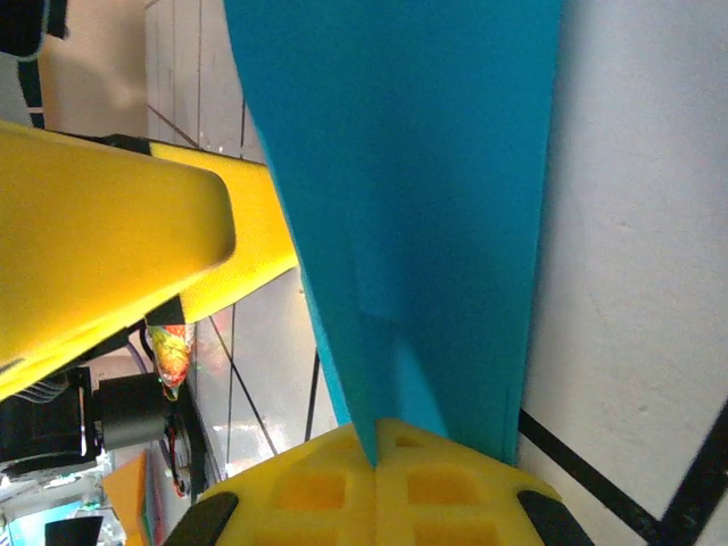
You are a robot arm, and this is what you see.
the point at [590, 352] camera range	64 millimetres
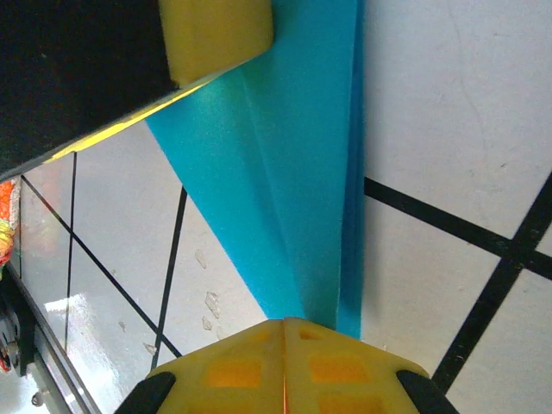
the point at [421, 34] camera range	70 millimetres
